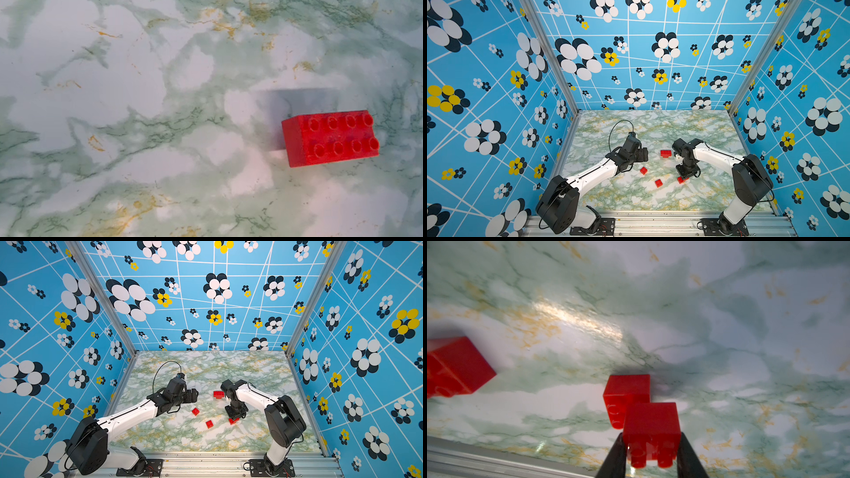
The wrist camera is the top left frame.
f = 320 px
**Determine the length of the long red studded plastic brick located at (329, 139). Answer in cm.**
6.5 centimetres

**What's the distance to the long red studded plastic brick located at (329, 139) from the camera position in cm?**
22.0 centimetres

